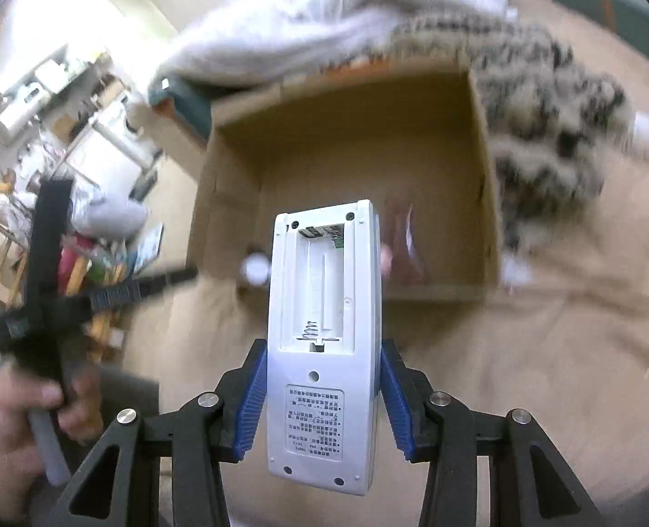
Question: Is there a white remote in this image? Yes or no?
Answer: yes

